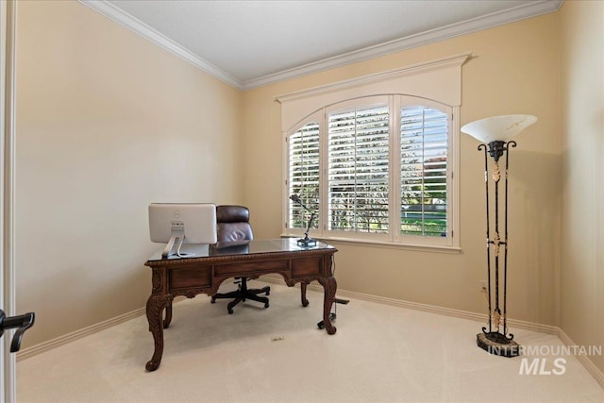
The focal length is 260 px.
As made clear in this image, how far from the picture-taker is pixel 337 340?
2.18m

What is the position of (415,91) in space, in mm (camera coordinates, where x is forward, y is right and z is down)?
(2809, 1217, -1182)

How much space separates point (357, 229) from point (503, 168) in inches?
60.4

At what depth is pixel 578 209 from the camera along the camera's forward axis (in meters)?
1.94

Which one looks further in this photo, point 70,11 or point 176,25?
point 176,25

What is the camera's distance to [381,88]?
117 inches

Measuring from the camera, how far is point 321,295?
321 cm

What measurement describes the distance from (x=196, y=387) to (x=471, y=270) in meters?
2.54

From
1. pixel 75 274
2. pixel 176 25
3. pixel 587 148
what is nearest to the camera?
pixel 587 148

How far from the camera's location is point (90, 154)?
2273mm

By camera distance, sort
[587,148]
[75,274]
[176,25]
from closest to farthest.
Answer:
[587,148] → [75,274] → [176,25]

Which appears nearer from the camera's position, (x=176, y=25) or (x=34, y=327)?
(x=34, y=327)

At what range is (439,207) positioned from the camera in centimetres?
270

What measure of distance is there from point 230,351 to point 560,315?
2.74 meters

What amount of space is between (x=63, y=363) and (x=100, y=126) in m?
1.88

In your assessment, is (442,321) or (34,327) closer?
(34,327)

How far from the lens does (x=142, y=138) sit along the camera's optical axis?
8.81ft

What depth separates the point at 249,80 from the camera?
384 centimetres

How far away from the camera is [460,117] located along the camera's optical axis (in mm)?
2611

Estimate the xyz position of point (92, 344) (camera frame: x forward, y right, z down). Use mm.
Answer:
(2094, -1676, 1145)

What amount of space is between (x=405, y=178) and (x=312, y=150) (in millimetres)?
1218

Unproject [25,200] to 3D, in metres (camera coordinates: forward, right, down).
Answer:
(1.90, -2.00, -0.01)

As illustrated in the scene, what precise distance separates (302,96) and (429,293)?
2.80 meters
